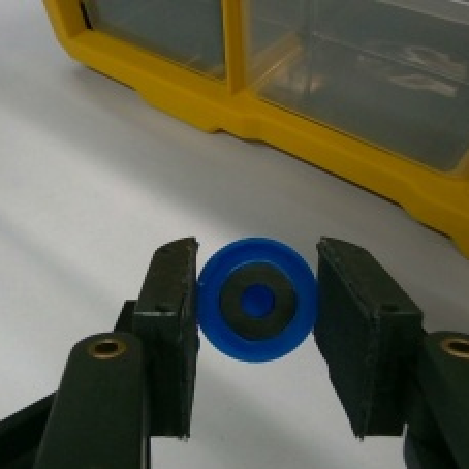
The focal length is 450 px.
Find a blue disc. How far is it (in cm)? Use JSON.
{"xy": [253, 253], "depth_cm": 8.9}
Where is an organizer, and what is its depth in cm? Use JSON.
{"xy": [389, 87], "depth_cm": 17.7}
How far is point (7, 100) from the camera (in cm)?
28.3
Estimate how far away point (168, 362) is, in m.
0.075
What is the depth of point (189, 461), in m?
0.150
